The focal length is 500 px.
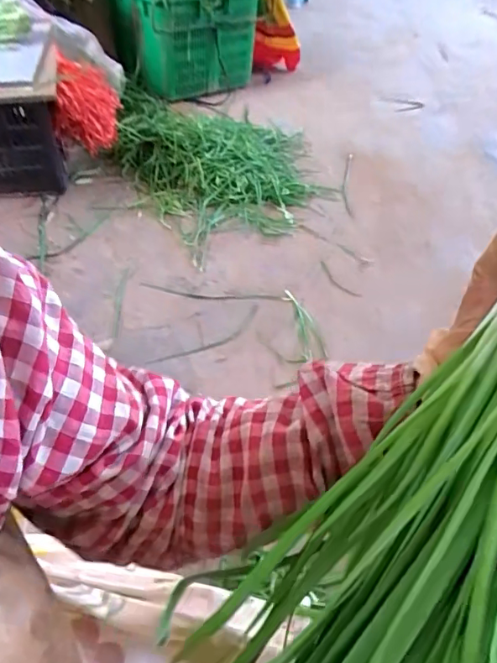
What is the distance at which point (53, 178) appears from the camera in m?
1.378

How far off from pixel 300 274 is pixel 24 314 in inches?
41.37

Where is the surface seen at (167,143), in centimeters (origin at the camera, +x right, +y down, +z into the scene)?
(-23.7, -55.0, 147.1)

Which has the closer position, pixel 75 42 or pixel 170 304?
pixel 170 304

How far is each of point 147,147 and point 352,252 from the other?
2.235 feet

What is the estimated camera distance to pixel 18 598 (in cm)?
23.8

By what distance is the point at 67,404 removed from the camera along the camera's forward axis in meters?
0.240

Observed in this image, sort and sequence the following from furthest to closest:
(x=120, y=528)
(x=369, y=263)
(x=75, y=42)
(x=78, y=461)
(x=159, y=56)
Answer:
(x=159, y=56) > (x=75, y=42) > (x=369, y=263) > (x=120, y=528) > (x=78, y=461)

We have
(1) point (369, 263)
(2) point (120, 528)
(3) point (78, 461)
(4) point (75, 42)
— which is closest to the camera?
(3) point (78, 461)

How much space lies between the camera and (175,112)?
1.701 meters

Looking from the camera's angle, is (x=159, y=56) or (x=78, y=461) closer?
(x=78, y=461)

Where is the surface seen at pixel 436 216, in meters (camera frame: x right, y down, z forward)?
(0.503, -0.307, 1.351)

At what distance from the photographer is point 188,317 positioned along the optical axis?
3.700 ft

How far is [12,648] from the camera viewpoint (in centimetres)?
21.8

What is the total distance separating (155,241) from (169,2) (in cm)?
92.1

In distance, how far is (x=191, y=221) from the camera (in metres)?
1.347

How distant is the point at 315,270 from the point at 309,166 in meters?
0.477

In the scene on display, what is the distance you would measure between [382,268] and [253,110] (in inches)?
36.14

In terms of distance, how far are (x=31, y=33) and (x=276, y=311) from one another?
101.8 cm

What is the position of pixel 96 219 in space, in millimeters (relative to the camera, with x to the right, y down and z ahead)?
(-398, -294, 1323)

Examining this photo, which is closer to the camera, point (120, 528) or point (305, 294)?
point (120, 528)

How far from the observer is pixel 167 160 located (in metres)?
1.444

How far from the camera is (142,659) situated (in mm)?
354
